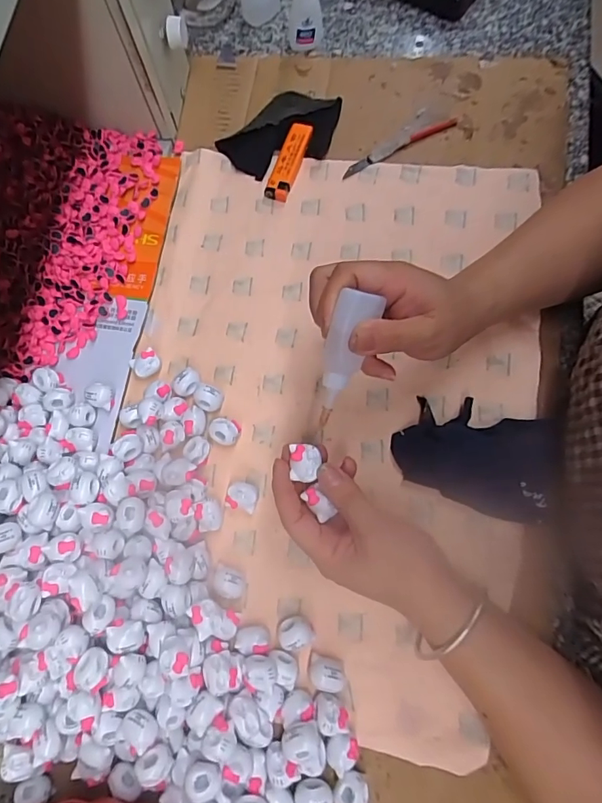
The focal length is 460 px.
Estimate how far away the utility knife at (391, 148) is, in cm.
44.6
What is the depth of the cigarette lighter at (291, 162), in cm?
45.1
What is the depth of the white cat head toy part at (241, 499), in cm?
36.6
